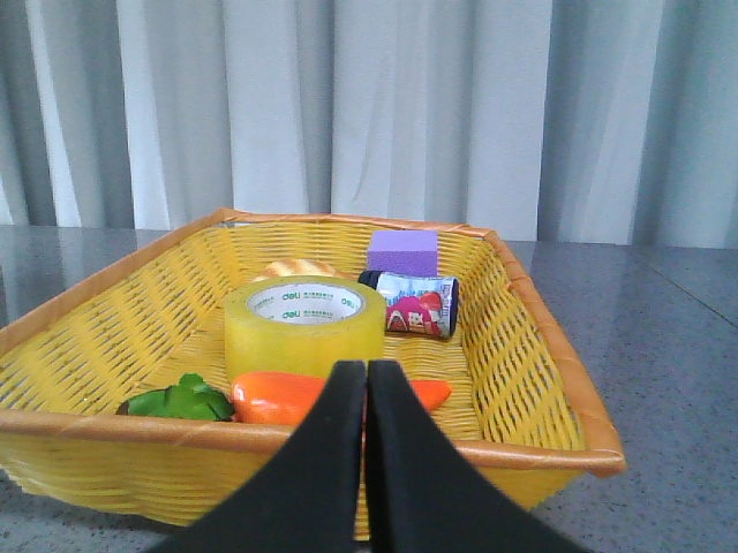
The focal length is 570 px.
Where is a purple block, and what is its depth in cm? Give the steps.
Pixel: (406, 252)
Edges: (368, 253), (437, 253)
Span in pixels = 437 - 368 = 69 px
True span ~ 5.7 cm
Depth = focal length * true span / span in pixels = 570 * 5.7 / 69 = 47.1 cm
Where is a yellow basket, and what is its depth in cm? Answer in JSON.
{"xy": [524, 414], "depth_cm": 28.7}
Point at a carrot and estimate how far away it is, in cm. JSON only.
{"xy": [268, 396], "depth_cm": 27.5}
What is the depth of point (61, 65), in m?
0.691
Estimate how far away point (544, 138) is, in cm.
72.6
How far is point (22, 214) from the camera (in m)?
0.779
